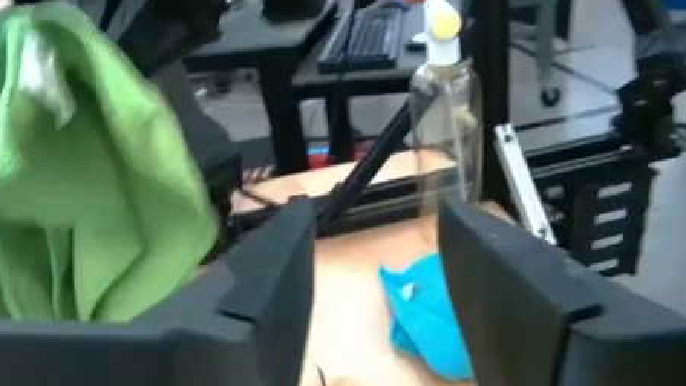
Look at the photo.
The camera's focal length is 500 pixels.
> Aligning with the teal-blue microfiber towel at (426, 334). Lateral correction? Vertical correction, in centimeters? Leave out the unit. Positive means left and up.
(-7.0, -24.8)
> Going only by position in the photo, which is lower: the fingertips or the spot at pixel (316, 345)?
the spot at pixel (316, 345)
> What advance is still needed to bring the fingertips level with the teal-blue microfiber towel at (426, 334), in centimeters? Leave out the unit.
25.0
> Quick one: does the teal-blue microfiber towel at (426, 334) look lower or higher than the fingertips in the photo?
lower
